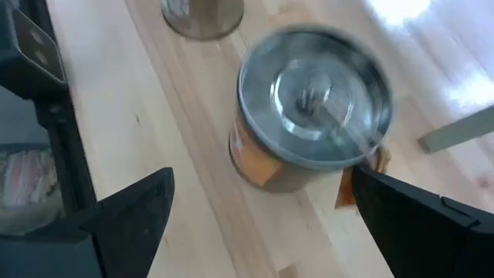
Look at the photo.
The remaining forward travel before the fingers are even with the silvery round holder at (x=203, y=19) is 13.7 cm.
Aiming the tool tip at the silvery round holder at (x=203, y=19) without moving forward requires 4.6 cm left and 7.5 cm up.
